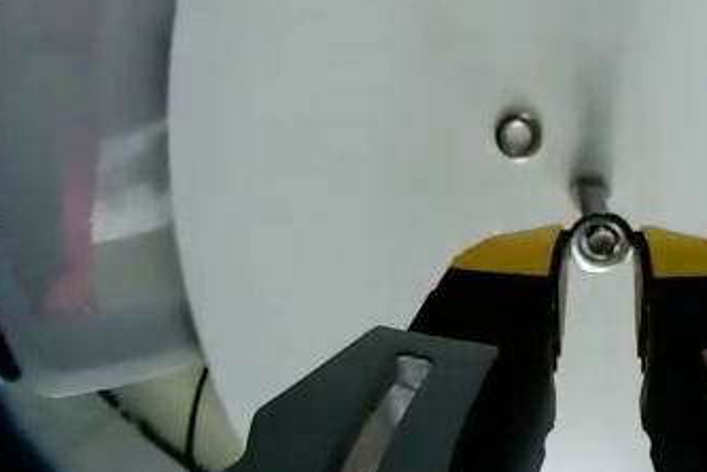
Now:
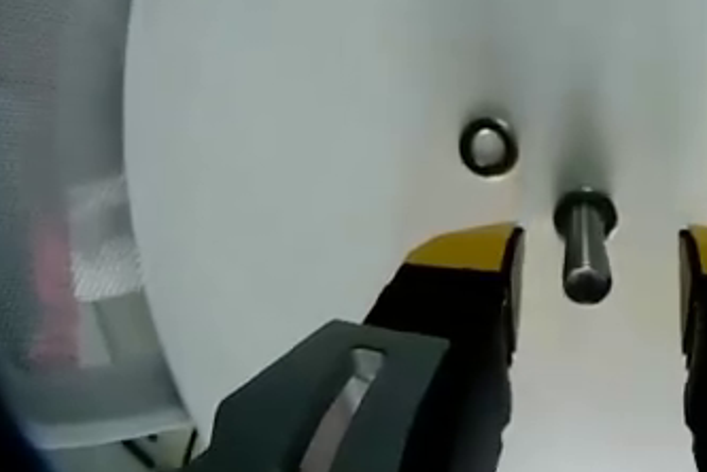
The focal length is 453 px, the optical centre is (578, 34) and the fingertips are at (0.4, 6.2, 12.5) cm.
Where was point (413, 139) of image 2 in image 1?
[455, 126]
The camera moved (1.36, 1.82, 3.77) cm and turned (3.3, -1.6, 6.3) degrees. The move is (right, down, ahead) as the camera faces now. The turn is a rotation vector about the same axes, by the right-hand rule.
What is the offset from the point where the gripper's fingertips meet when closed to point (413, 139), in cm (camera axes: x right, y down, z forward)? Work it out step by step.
Same point in image 1: (455, 126)
Lens distortion: too large to triangulate
Depth by eye: about 13.9 cm
Right of the camera: about -5.4 cm
Down from the camera: about 3.4 cm
From the fingertips = (right, down, depth) - fingertips = (-5.4, 3.4, 13.9) - (0.4, 6.2, 12.5) = (-5.8, -2.8, 1.4) cm
Would the fingertips close on that exact spot? no
